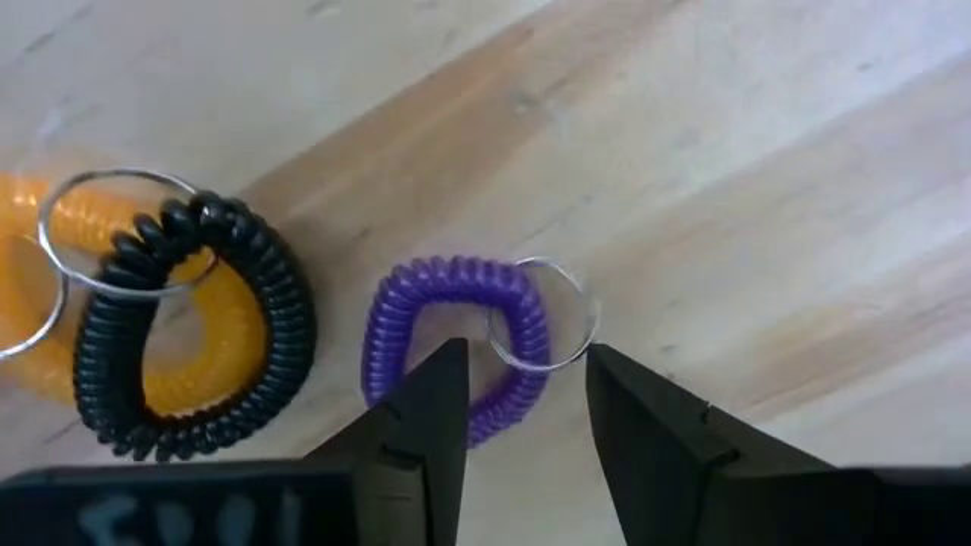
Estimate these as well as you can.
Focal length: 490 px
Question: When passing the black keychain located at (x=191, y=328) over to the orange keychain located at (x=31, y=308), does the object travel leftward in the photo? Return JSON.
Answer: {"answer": "yes"}

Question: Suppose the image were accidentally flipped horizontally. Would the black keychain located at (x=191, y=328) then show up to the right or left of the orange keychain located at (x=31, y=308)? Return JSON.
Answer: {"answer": "left"}

